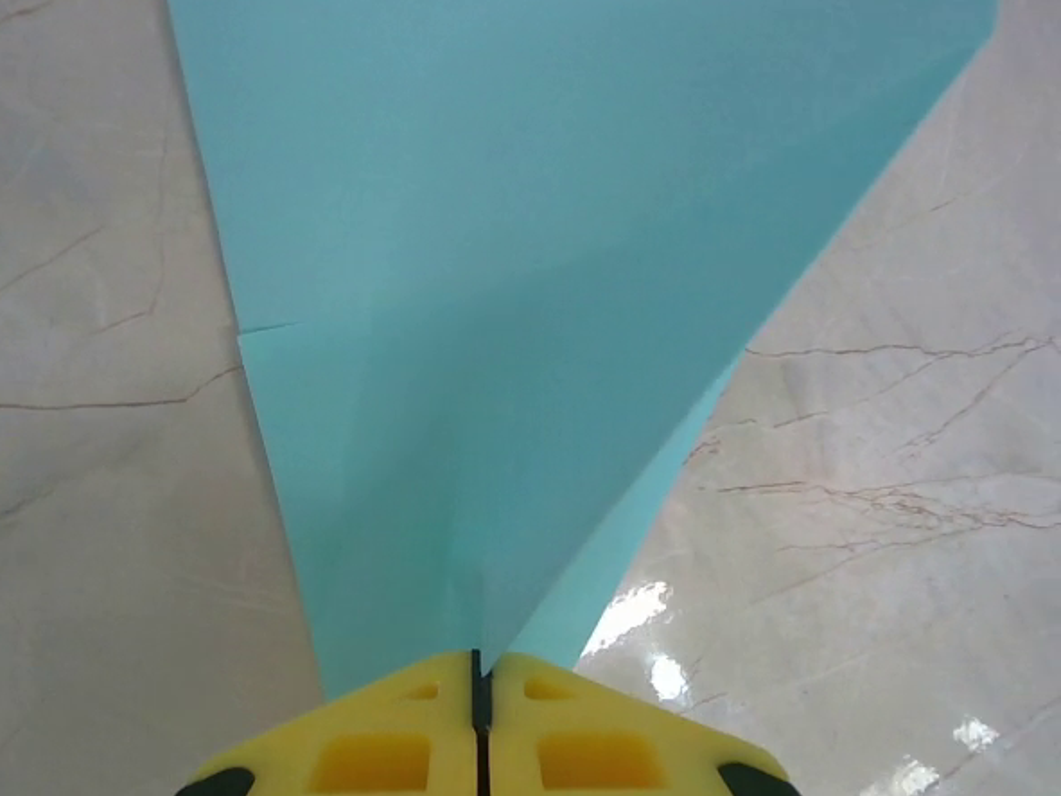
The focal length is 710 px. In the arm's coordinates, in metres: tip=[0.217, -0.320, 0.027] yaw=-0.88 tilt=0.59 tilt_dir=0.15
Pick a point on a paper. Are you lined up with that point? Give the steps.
Paper: at (512, 216)
Spot straight below the gripper: (457, 668)
Offset right in the picture ≈ 0.009 m
Offset up in the picture ≈ 0.067 m
Picture right, in the arm's axes = (cos(yaw), sin(yaw)) = (cos(-0.88), sin(-0.88)) = (0.637, -0.771)
Picture up, in the arm's axes = (-sin(yaw), cos(yaw)) = (0.771, 0.637)
Move = offset right × picture right + offset up × picture up = 0.009 × (0.637, -0.771) + 0.067 × (0.771, 0.637) = (0.057, 0.036) m
Target = tip + move = (0.217, -0.320) + (0.057, 0.036) = (0.274, -0.284) m
Distance to move = √(0.057² + 0.036²) = 0.067 m
Lined up (within 0.02 m)? 0.067 ≥ 0.02, so no
